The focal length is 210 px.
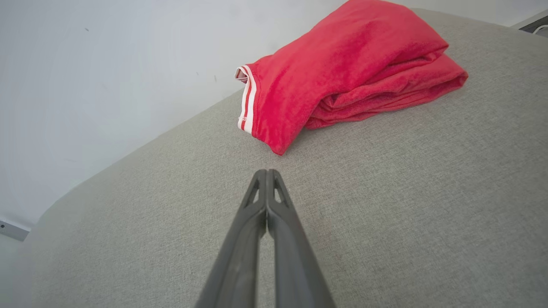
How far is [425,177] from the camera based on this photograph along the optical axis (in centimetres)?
16.2

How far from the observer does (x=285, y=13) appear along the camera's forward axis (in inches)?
19.79

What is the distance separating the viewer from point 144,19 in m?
0.458

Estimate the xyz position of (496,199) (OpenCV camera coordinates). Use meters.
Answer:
(0.152, 0.032, 0.134)

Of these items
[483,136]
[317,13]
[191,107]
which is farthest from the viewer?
[191,107]

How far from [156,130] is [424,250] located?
0.700 metres

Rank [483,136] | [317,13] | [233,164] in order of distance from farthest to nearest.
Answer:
[317,13], [233,164], [483,136]

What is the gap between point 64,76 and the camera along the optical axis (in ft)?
1.635

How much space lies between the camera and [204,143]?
319mm

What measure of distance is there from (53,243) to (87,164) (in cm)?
41.7

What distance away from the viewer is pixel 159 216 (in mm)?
256

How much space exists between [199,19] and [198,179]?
1.348ft

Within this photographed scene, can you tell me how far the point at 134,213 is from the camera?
11.10 inches

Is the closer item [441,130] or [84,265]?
[441,130]

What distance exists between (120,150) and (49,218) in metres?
0.264

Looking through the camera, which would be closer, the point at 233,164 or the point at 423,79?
the point at 423,79

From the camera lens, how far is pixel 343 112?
210 millimetres

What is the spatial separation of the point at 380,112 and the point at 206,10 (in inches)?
18.21

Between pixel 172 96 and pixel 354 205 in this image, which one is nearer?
pixel 354 205

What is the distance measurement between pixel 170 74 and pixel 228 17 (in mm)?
209

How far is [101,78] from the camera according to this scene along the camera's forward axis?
1.704ft

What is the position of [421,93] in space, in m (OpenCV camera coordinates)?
(0.144, -0.057, 0.198)

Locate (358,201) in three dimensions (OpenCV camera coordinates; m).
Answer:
(0.070, 0.040, 0.171)
